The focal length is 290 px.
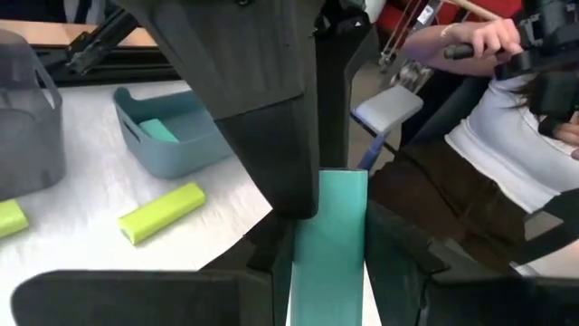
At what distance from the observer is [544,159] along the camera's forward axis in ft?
2.019

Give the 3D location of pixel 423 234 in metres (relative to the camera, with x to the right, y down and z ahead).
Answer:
(0.034, 0.018, 0.076)

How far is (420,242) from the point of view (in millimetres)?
71

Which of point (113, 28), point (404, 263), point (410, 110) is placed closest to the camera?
point (404, 263)

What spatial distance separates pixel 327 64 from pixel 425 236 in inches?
3.55

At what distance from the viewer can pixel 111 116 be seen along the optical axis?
0.349 m

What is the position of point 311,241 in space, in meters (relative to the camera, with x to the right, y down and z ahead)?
(0.006, 0.025, 0.097)

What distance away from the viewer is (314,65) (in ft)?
0.264

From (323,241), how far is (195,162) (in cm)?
24.9

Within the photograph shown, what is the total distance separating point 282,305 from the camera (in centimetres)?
7.5

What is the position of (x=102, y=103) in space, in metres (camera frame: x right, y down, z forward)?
(-0.234, -0.077, 0.358)

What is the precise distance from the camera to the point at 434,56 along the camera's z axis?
63.8 centimetres

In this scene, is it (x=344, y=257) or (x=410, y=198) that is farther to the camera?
(x=410, y=198)

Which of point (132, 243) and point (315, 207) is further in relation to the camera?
point (132, 243)

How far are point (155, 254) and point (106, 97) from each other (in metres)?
0.235

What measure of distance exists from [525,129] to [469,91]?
14.0 centimetres

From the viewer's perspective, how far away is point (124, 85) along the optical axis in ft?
1.303

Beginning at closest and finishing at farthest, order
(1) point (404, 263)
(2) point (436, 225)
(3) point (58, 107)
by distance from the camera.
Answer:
(1) point (404, 263)
(3) point (58, 107)
(2) point (436, 225)

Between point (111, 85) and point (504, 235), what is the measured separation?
83.3cm

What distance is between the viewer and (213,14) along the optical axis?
69mm

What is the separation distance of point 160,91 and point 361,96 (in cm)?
229.0

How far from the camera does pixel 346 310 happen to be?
0.096 metres

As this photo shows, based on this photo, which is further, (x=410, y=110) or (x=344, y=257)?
(x=410, y=110)
